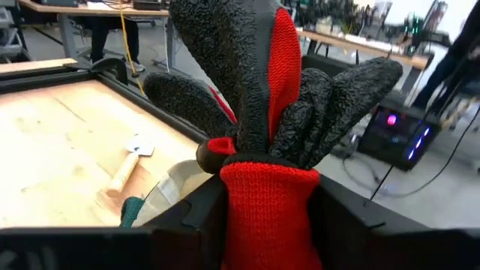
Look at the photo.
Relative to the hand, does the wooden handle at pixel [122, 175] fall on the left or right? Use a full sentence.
For alignment with the wooden handle at pixel [122, 175], the direction of travel is left.

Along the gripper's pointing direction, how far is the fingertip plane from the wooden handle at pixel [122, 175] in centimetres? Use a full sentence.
Looking down the gripper's axis, the fingertips are behind the wooden handle at pixel [122, 175] by 20.9cm.

